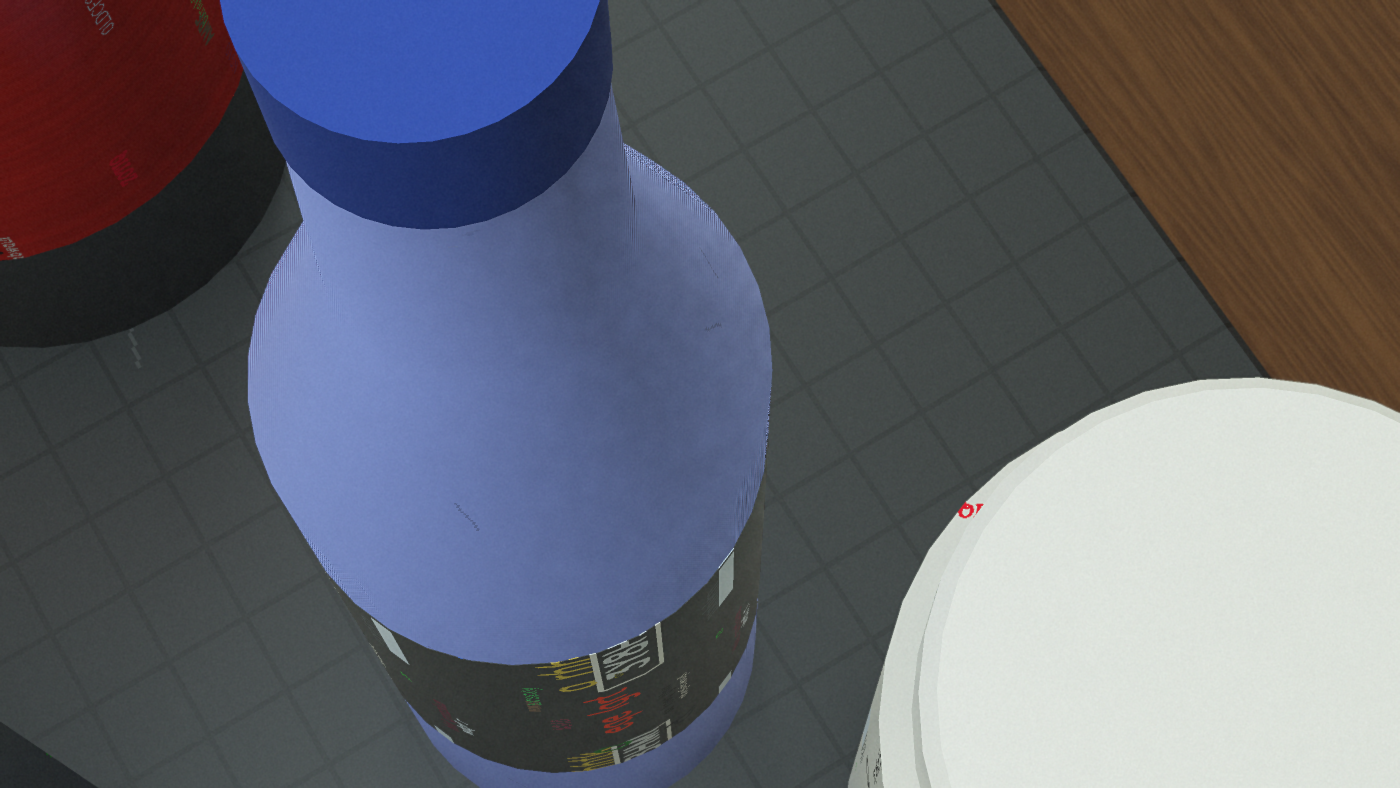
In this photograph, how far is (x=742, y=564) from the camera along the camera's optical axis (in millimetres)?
309

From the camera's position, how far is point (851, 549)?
0.411 meters

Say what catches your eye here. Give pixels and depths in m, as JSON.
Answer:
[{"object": "bottle", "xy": [510, 385], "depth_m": 0.234}]

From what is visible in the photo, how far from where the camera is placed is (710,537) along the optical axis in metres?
0.274

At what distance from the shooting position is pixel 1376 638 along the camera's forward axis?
28.5cm

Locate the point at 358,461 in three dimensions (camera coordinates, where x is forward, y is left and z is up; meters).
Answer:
(0.250, 0.035, -0.007)

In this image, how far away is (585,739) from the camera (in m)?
0.336

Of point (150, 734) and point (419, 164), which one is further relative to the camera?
point (150, 734)

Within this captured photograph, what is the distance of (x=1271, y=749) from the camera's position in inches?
11.08

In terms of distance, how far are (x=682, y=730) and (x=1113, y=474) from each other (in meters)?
0.095

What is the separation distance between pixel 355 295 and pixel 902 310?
0.214m

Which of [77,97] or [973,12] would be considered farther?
[973,12]

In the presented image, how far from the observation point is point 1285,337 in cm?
135.7

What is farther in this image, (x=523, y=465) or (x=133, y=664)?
(x=133, y=664)

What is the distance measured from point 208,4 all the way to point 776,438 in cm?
12.1

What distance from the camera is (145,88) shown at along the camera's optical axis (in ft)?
1.192

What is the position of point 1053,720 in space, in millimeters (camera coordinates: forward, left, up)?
(283, -41, -38)

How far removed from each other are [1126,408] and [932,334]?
0.129m
